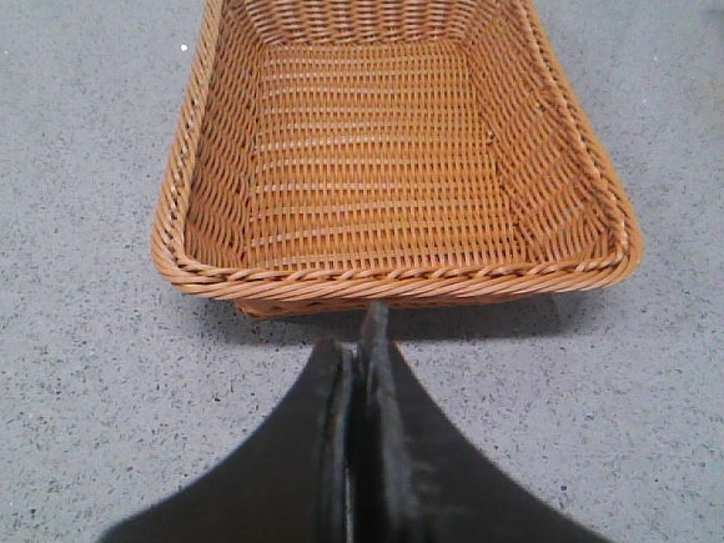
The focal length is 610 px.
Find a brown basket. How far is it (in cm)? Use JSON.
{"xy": [387, 142], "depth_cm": 43.2}
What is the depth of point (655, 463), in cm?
29.7
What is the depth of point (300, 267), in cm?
35.6
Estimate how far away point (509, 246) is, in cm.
37.0
